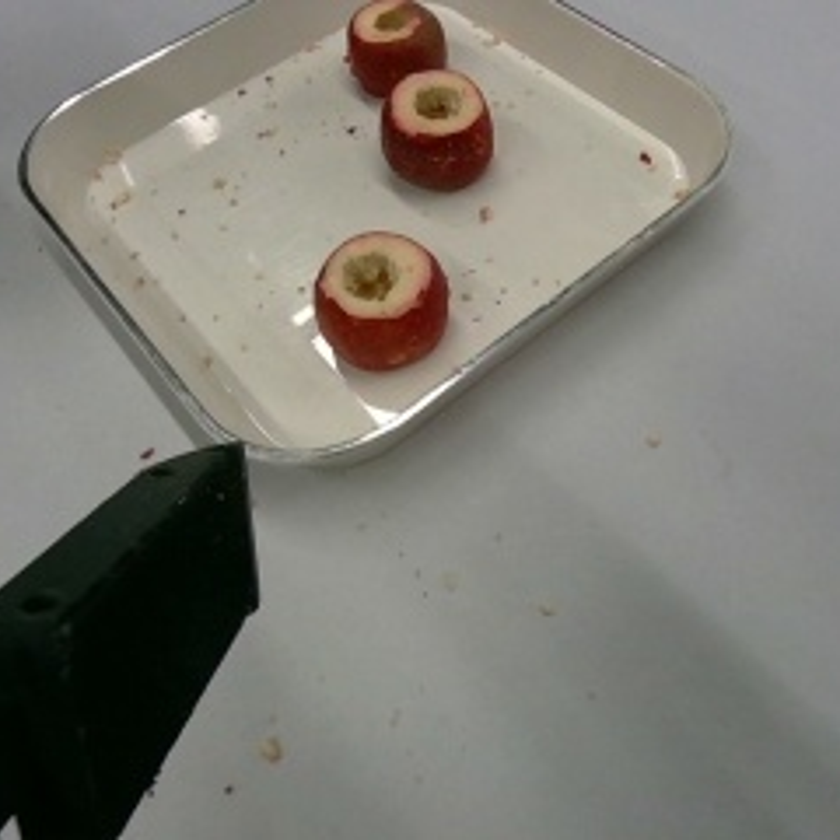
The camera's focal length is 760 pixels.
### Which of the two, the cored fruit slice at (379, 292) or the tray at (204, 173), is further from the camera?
tray

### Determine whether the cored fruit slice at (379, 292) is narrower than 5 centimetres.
Yep

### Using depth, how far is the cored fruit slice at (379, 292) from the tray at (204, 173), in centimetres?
8.3

